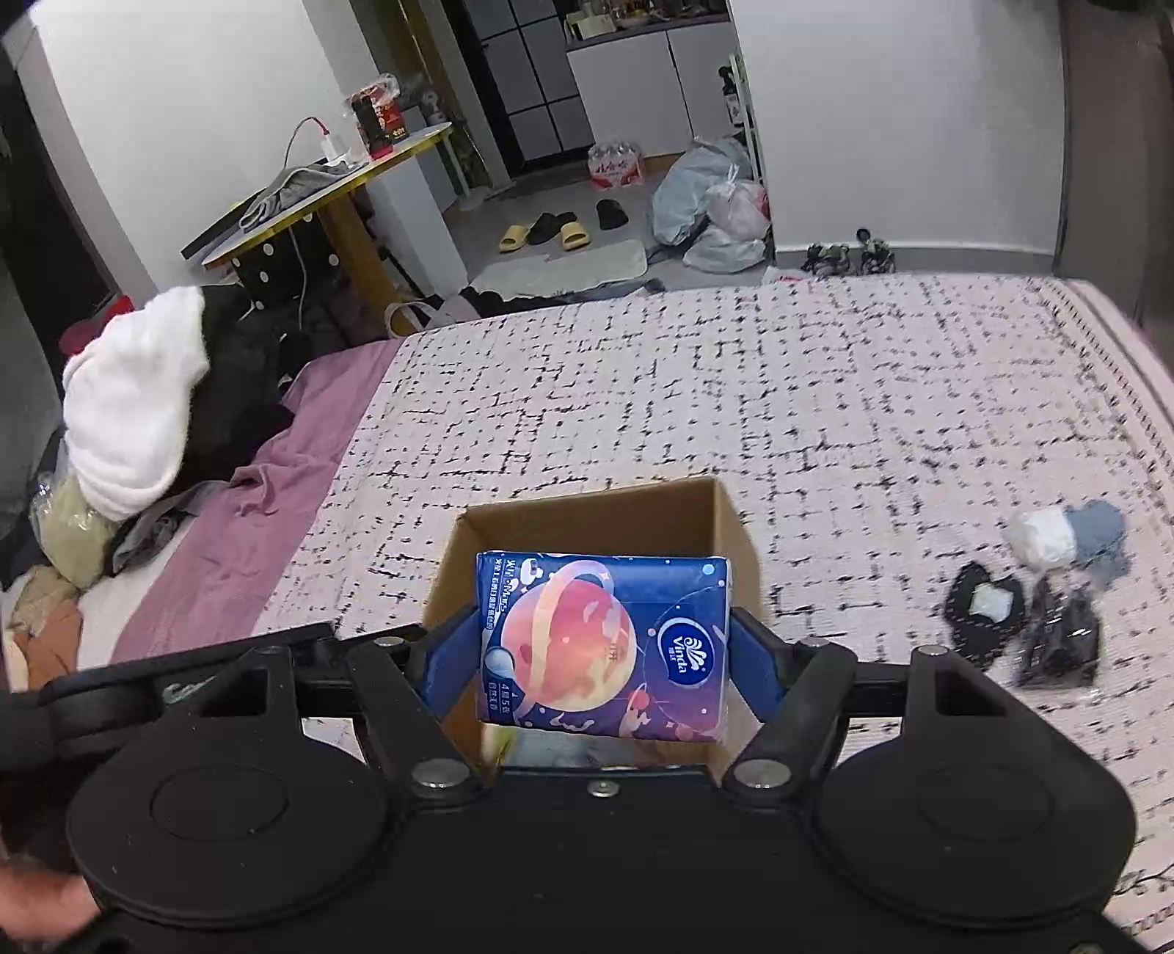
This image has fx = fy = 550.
Question: how wide the blue tissue pack at (588, 643) is?
a) 2.6 centimetres b) 5.6 centimetres
Answer: b

Question: In three-dimensional space, how far apart are the blue tissue pack at (588, 643) and the box at (670, 518)?
a) 16.1 centimetres b) 31.5 centimetres
Answer: a

Question: I'd like the distance from the camera to the blue tissue pack at (588, 643).
a) 3.5 centimetres b) 5.3 centimetres c) 12.0 centimetres d) 8.0 centimetres
Answer: c

